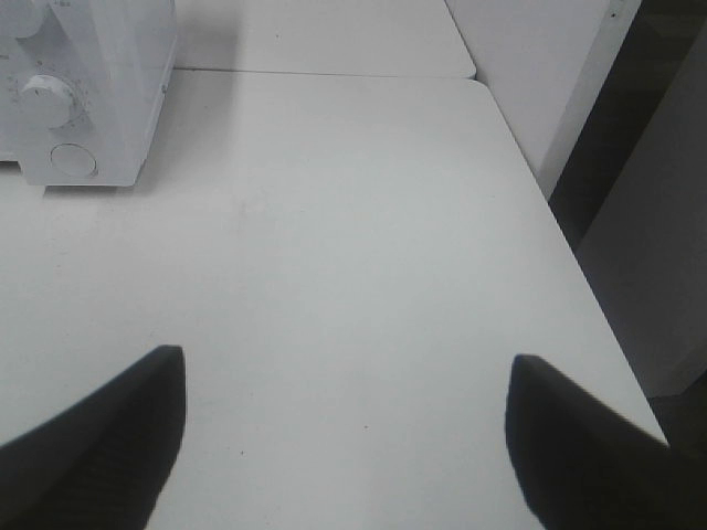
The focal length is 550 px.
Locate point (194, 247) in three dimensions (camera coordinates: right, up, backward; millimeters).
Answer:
(-137, -3, -475)

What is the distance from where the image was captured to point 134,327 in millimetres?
415

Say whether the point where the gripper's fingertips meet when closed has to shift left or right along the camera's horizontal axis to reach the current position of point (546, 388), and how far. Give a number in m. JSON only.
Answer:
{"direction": "right", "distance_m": 0.036}

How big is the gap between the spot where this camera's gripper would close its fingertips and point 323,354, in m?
0.30

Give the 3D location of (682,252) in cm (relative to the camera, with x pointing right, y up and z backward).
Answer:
(62.3, -1.5, -105.9)

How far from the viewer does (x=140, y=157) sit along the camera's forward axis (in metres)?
0.51

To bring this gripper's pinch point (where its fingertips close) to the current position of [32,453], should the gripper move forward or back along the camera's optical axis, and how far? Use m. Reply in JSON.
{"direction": "back", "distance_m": 0.048}

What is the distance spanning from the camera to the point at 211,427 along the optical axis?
36.7 centimetres

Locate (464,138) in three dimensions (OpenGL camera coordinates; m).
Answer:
(0.125, 0.120, -0.627)

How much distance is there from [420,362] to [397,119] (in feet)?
1.07

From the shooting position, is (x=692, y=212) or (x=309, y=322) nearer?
(x=309, y=322)

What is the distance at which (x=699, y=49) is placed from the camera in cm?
98.2

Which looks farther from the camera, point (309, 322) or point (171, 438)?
point (309, 322)

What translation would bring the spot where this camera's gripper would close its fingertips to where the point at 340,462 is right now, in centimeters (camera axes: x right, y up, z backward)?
(-0.9, -10.9, -23.7)

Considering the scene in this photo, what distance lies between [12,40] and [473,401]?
1.359 ft

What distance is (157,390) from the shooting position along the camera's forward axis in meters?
0.10

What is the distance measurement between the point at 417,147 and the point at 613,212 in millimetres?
812

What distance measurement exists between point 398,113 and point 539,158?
171 mm

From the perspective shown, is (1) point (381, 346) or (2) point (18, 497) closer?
(2) point (18, 497)

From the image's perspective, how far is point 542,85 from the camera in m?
0.57

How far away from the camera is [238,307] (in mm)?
436

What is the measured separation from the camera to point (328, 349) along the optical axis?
41.5 centimetres

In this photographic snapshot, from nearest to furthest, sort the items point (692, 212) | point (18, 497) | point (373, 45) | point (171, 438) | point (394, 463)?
1. point (18, 497)
2. point (171, 438)
3. point (394, 463)
4. point (373, 45)
5. point (692, 212)

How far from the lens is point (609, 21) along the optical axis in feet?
1.56

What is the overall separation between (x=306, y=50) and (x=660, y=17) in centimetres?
260.3

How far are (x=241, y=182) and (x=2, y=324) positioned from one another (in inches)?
9.06

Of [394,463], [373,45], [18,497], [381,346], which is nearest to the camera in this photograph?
[18,497]
